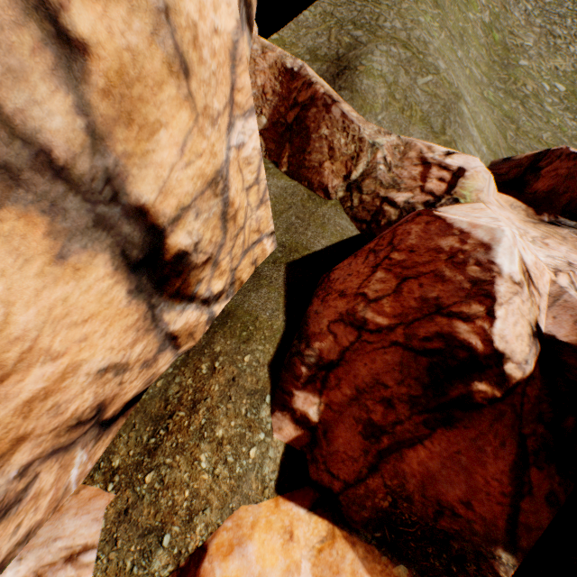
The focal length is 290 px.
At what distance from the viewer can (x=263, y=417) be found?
689 centimetres

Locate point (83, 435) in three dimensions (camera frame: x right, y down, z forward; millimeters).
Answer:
(-3932, 2809, 5531)

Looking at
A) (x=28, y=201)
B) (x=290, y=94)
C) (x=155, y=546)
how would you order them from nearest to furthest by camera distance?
(x=28, y=201)
(x=155, y=546)
(x=290, y=94)

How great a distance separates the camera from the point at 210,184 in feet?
17.6

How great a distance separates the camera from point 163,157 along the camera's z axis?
13.4 ft

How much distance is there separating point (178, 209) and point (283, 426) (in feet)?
17.2

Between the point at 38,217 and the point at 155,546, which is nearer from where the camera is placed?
the point at 38,217

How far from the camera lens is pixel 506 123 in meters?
18.4

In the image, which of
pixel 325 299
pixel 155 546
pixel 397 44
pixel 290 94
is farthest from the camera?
pixel 397 44

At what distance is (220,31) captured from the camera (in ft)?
14.6

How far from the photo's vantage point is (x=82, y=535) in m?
5.49

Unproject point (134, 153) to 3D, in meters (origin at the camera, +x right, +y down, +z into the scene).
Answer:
(-1.93, -1.69, 3.63)

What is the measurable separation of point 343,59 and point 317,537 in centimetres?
1906

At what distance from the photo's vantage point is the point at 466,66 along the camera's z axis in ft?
62.3

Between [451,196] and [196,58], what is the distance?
9.30m

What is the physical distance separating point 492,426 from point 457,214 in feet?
18.9

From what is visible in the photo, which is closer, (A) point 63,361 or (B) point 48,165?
(B) point 48,165

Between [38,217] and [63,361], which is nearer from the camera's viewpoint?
[38,217]

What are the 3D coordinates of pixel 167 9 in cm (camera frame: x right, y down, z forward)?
(-137, -314, 325)

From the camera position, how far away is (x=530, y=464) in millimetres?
5164

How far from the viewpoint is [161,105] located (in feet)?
12.0

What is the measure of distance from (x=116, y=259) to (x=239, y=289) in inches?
208

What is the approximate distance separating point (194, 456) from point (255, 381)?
205cm
